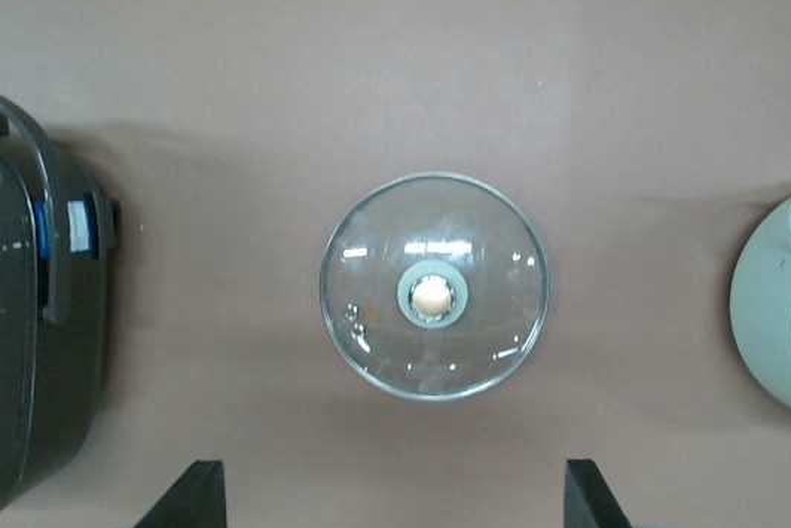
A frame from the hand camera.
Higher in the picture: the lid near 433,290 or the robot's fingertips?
the lid near 433,290

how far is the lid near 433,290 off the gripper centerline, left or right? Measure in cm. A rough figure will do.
1 right

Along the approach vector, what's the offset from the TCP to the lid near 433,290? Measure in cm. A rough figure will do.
39

